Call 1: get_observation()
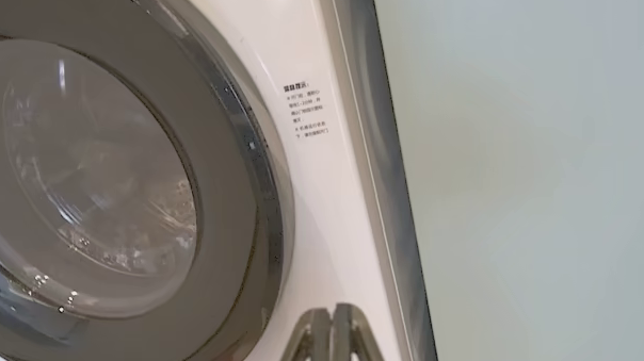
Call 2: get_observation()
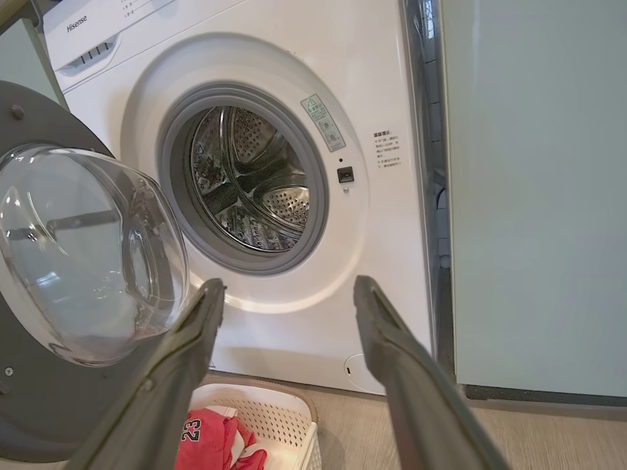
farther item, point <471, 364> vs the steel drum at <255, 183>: the steel drum at <255, 183>
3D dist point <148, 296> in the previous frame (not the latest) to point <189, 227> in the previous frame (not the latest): 10.9 cm
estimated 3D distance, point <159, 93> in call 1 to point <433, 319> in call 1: 34.0 cm
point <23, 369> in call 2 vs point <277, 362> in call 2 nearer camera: point <23, 369> in call 2
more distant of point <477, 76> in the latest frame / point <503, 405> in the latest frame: point <503, 405> in the latest frame
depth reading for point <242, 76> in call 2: 45.0 cm
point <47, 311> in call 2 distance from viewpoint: 31.4 cm
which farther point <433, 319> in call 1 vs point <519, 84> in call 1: point <433, 319> in call 1
